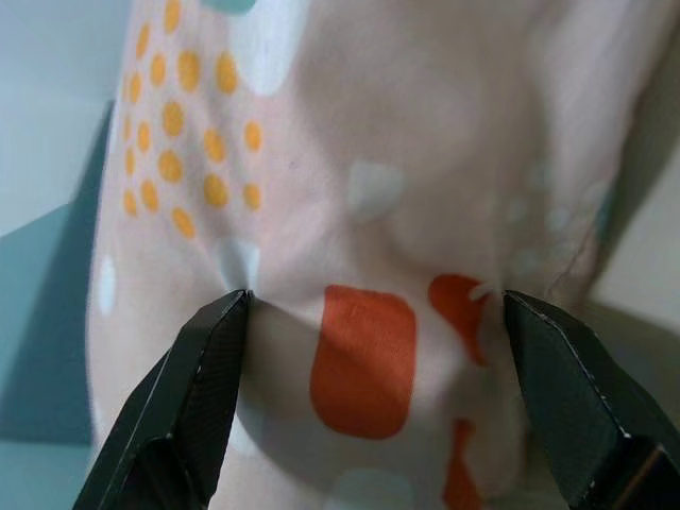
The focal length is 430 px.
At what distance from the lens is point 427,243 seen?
0.091 meters

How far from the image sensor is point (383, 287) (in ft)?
0.295

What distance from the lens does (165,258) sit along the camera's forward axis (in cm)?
11.6

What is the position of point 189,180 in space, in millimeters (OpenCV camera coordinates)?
(-37, -17, 106)

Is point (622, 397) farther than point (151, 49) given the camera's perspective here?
No

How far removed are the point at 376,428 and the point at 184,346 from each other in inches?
1.76

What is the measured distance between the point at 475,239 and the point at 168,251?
0.257 feet

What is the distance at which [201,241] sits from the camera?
108mm

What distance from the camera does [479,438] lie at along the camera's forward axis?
0.316 ft

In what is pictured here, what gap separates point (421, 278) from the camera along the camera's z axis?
0.091 m

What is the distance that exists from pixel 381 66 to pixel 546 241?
0.190ft

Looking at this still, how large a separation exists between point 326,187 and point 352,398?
4.6 centimetres

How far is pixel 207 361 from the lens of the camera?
0.258ft

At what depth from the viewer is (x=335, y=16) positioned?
6.9 cm

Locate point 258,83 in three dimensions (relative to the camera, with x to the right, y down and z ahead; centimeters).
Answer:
(-1.6, -3.4, 8.7)

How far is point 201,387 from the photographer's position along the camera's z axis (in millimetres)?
74

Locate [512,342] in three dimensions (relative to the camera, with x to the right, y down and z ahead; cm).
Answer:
(3.9, 2.1, 9.8)

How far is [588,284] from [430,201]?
5.2cm

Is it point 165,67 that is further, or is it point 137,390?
point 165,67

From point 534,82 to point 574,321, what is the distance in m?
0.048

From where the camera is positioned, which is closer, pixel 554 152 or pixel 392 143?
pixel 392 143
